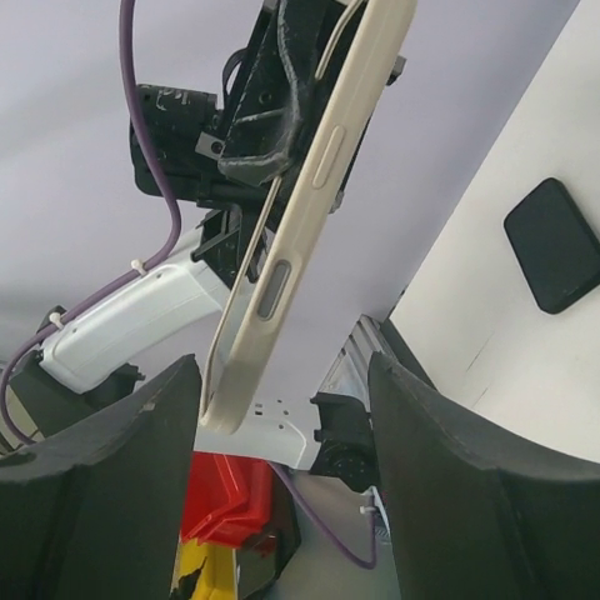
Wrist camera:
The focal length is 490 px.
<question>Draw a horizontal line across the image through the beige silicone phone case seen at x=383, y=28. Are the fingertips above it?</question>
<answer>no</answer>
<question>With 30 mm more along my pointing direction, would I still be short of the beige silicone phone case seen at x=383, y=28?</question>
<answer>yes</answer>
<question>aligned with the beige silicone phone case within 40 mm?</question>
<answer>no</answer>
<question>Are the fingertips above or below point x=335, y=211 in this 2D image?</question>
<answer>below</answer>
